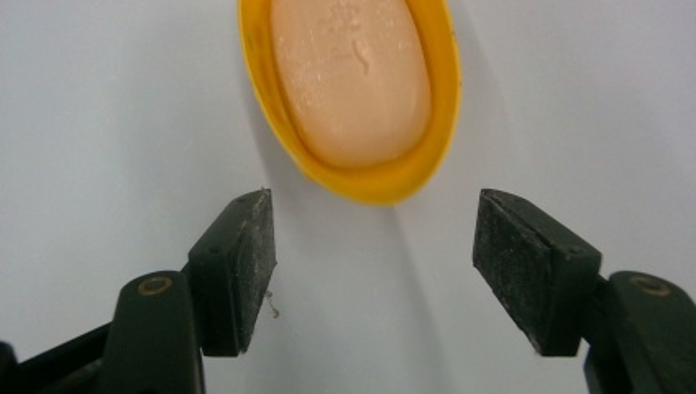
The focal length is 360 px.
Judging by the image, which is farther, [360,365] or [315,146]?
[360,365]

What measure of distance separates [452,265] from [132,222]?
0.520ft

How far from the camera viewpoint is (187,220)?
17.6 centimetres

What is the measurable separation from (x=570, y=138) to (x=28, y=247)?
27.5cm

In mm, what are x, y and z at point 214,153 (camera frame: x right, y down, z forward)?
(-67, -23, 180)

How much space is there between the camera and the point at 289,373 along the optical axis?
0.16m

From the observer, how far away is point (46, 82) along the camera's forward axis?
0.19 metres

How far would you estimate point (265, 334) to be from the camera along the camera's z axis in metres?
0.17

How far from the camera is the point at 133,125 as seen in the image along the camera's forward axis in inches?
7.26

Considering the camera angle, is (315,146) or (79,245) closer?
(315,146)

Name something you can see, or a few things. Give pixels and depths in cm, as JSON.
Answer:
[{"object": "soap", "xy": [353, 84], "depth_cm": 13.5}]

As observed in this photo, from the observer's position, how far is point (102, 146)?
0.18 metres

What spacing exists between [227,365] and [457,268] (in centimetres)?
11.7

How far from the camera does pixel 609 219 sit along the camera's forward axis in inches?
6.62

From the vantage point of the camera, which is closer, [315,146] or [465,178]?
[315,146]

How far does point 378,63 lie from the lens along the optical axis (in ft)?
0.45

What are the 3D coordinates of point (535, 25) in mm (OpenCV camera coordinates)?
(98, -90, 184)

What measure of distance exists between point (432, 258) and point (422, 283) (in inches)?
0.49
